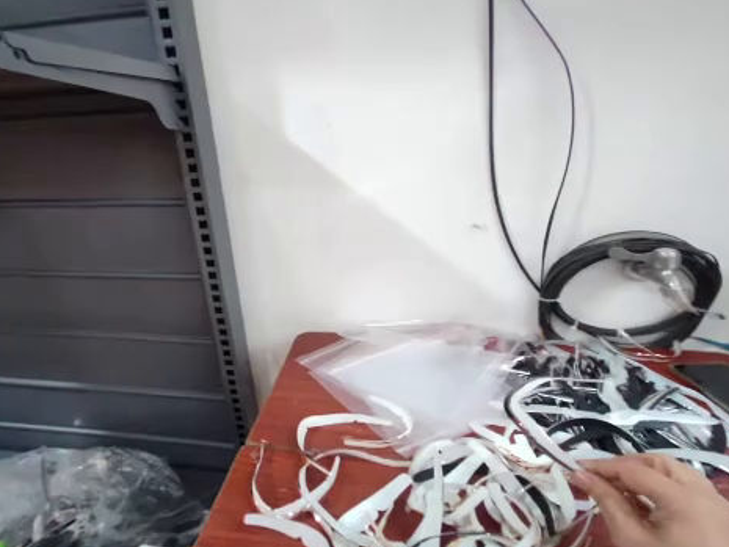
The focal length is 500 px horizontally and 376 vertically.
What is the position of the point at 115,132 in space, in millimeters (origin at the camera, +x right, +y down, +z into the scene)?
(-340, -256, 622)

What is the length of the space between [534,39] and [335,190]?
313 mm

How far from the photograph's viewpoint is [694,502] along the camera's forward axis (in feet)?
1.11

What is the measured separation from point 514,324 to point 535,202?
9.47 inches

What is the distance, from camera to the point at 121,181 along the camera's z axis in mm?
671

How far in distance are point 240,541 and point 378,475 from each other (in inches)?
5.69

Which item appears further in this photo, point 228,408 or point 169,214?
point 228,408

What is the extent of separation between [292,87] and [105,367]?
2.401 feet

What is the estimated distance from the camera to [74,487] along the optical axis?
2.737 feet

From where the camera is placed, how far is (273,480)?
1.588 feet

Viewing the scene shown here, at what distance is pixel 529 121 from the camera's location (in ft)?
2.02

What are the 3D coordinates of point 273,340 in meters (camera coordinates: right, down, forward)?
(-0.157, 0.147, 0.823)

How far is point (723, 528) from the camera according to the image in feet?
1.08

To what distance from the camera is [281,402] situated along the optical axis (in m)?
0.60

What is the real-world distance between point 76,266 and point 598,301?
80.3cm

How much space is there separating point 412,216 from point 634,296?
0.33 meters

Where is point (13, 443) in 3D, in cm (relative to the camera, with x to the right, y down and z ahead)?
(-77.4, 49.6, 100.9)

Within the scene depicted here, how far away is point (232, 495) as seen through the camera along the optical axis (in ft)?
1.50

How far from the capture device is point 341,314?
78.7 cm
